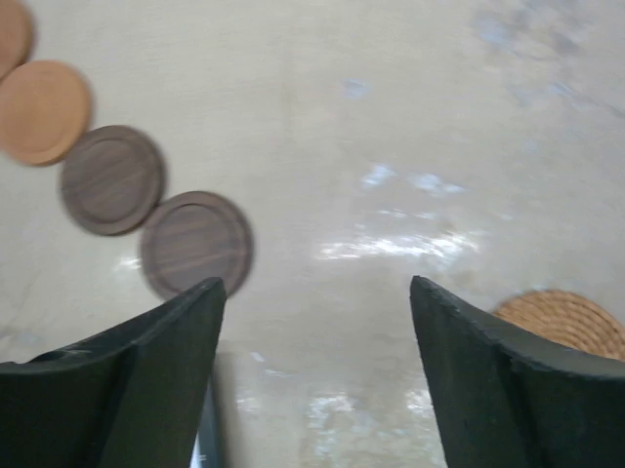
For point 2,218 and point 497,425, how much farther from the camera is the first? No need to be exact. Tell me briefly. 243 mm farther.
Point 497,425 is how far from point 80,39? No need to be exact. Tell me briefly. 403 mm or so.
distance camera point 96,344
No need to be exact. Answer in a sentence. I'd say 82 mm.
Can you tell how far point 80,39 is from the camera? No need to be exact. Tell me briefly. Depth: 324 mm.
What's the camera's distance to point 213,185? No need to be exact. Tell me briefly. 299 mm or so.
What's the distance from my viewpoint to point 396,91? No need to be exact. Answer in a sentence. The depth is 287 mm.
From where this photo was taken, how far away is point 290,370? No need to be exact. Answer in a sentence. It's 280 mm away.
